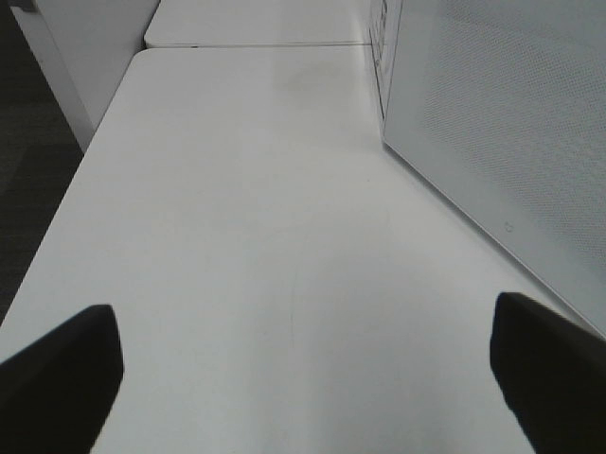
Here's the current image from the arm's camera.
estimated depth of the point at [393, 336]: 38.4 cm
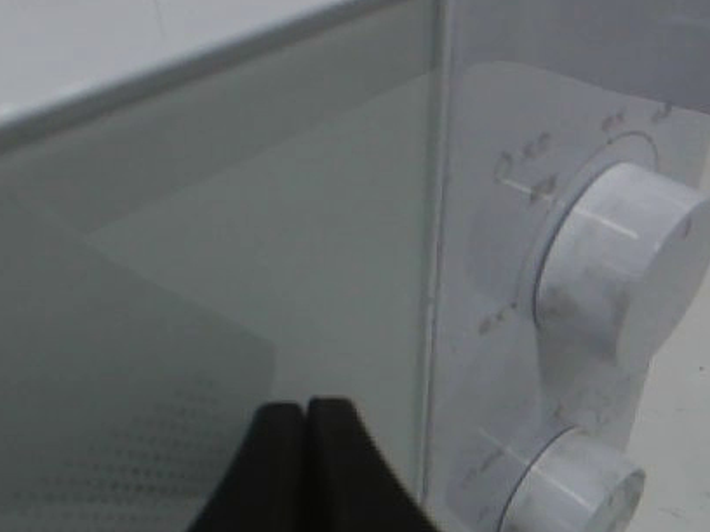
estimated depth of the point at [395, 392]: 15.2 cm
